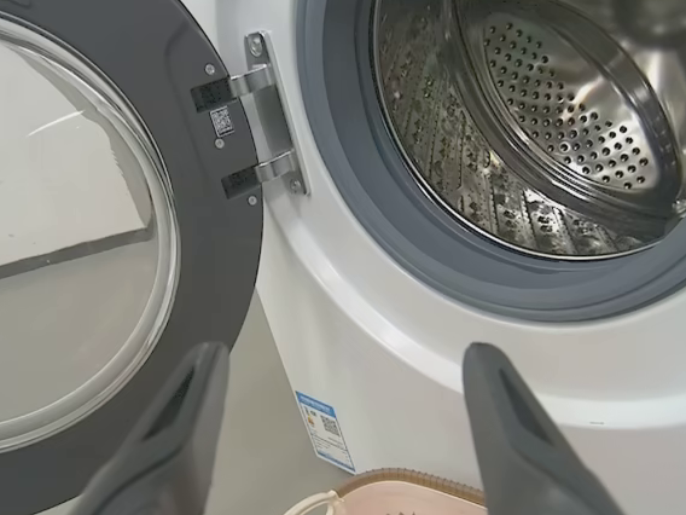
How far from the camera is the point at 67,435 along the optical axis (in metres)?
0.422

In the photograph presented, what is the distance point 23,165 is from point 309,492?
1.571 ft

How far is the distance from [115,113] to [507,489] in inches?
14.98

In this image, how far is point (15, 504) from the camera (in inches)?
16.17

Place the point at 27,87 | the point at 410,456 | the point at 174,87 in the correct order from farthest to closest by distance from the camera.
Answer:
the point at 410,456 > the point at 174,87 > the point at 27,87

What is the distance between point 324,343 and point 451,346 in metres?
0.138

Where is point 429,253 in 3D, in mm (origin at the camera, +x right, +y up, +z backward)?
(66, 3, -455)

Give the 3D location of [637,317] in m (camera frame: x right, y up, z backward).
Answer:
(0.178, -0.036, -0.363)

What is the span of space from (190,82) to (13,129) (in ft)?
0.404

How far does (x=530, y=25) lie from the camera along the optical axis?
23.16 inches

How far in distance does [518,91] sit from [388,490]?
0.418 meters

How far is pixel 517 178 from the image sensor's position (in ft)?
2.188

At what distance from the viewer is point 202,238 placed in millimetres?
452

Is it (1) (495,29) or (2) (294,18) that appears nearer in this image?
(2) (294,18)

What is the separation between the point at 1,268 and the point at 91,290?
5.9 centimetres

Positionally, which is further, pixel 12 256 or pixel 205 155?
pixel 205 155

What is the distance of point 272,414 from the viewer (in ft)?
2.688

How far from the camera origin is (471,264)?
1.495ft

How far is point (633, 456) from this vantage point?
1.265 ft

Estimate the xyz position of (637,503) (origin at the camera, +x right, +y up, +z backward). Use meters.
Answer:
(0.199, -0.167, -0.401)

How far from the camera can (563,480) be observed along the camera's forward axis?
0.071 metres

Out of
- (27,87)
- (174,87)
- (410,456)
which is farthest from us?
(410,456)

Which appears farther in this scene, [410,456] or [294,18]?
[410,456]
